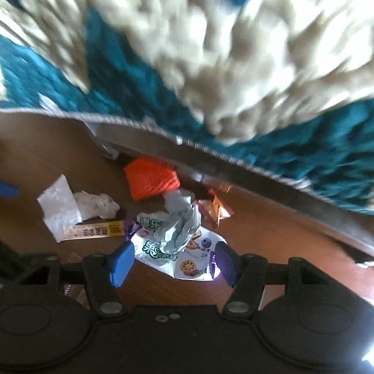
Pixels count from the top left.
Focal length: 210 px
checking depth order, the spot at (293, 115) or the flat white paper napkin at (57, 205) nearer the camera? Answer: the spot at (293, 115)
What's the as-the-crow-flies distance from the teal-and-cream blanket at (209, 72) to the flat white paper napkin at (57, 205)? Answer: around 40cm
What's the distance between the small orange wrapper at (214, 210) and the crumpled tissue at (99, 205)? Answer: around 19cm
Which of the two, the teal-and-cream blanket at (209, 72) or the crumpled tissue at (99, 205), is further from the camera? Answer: the crumpled tissue
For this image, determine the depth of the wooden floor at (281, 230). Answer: around 34cm
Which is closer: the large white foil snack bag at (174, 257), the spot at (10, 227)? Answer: the large white foil snack bag at (174, 257)
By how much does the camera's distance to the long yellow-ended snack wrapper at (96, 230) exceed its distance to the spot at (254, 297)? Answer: around 30cm
